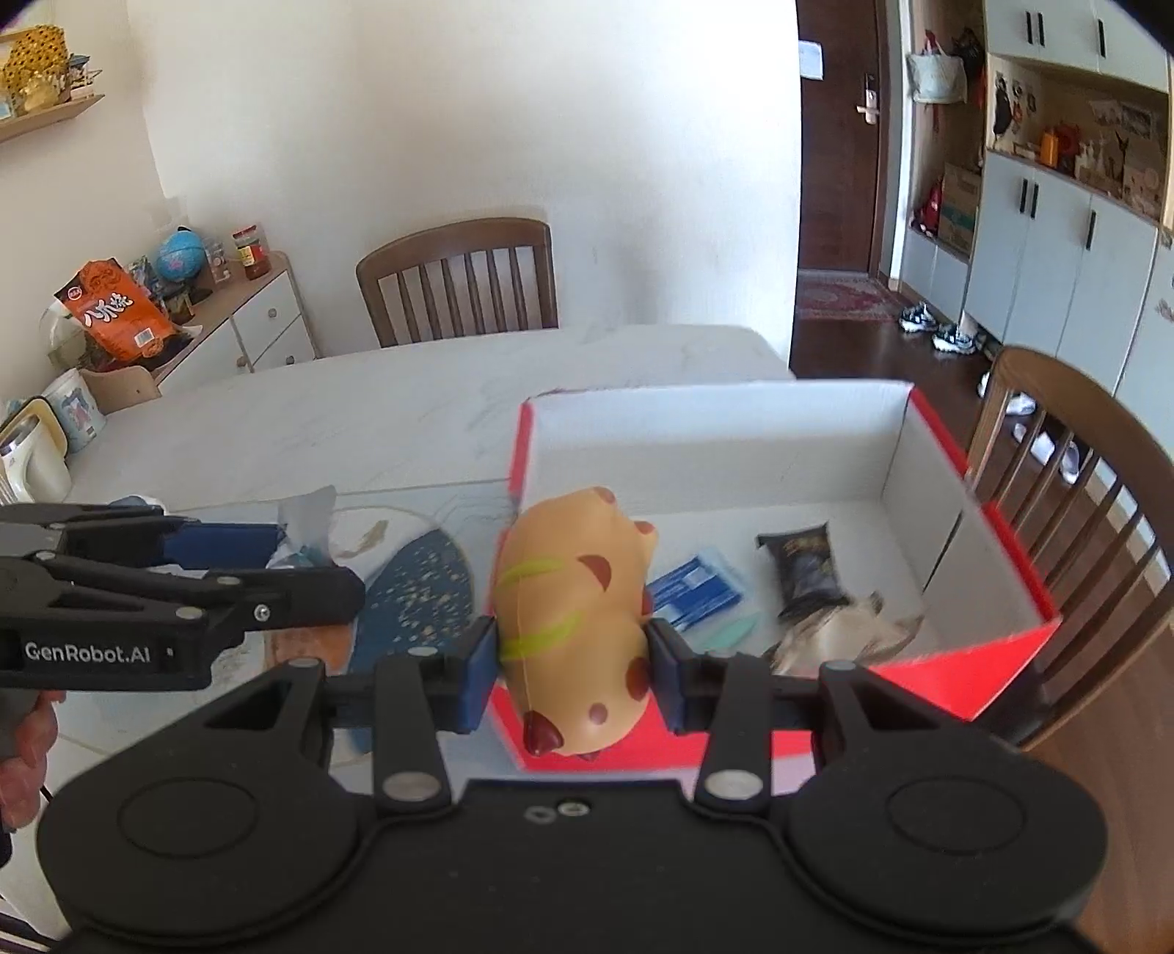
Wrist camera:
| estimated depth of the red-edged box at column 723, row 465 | 38.9 cm |
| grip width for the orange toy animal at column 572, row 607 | 3.6 cm |
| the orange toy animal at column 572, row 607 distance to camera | 13.0 cm |
